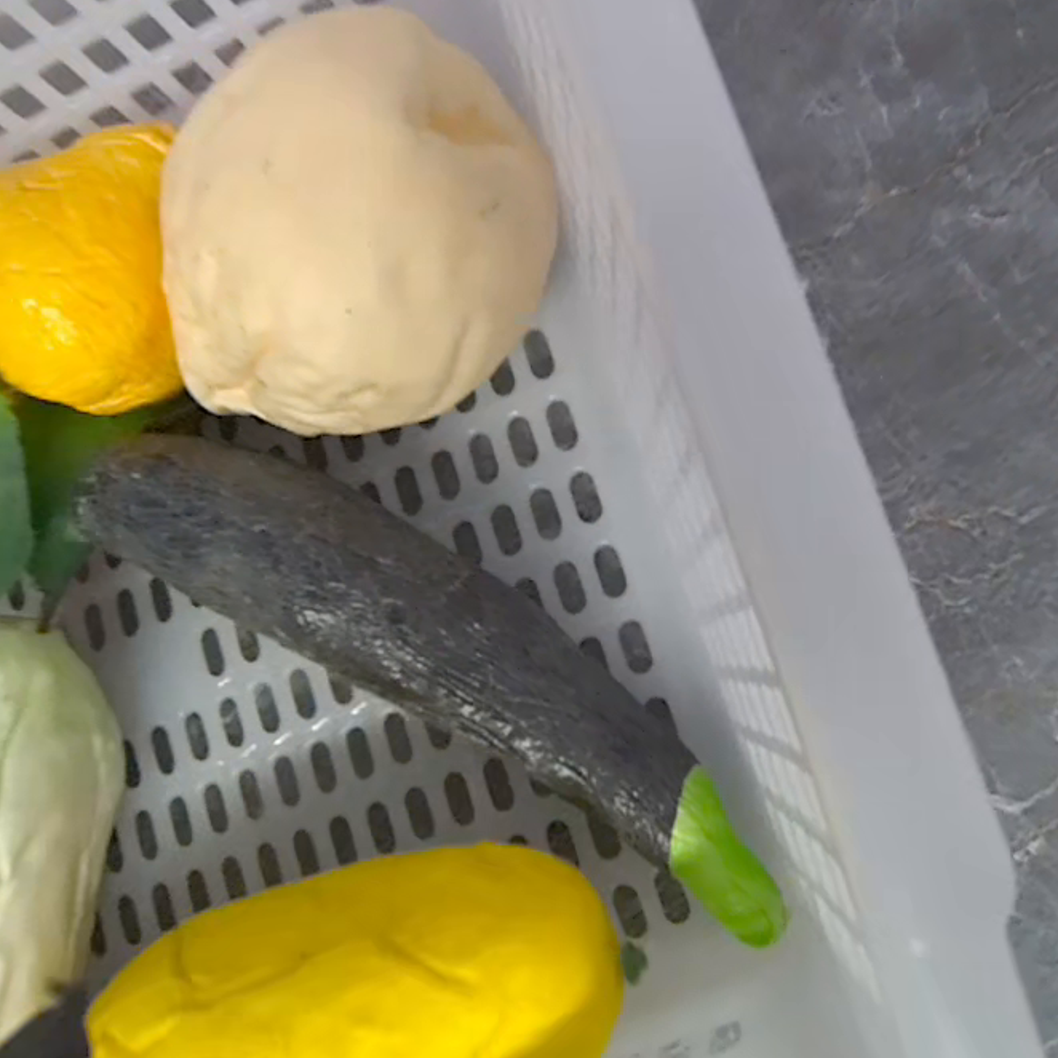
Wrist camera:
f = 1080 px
Operator: Is the food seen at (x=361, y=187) more than 4 in wide? Reply YES or NO.
Robot: NO
Operator: The yellow fruit seen at (x=51, y=240) is fixed in place; which horizontal direction should the food be shifted to reach it?
Robot: left
